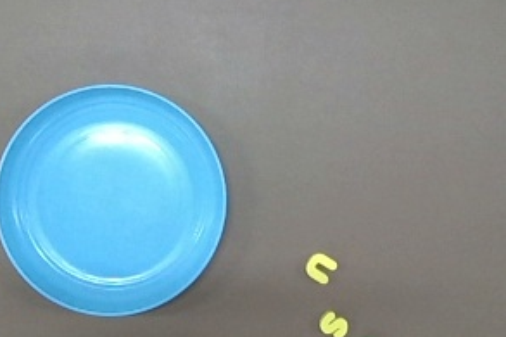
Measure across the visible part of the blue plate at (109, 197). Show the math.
Physical span ≈ 19.8 cm
Edges: (110, 85), (110, 315)
Span in pixels = 315 - 85 = 230 px
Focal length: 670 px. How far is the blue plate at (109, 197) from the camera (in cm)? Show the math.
Depth = focal length * physical span / span in pixels = 670 * 19.8 / 230 = 57.7 cm
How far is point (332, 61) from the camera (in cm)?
60.0
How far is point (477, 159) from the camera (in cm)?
60.3
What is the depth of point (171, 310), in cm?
59.7
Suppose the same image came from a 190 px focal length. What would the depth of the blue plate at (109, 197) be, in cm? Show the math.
Depth = focal length * physical span / span in pixels = 190 * 19.8 / 230 = 16.4 cm
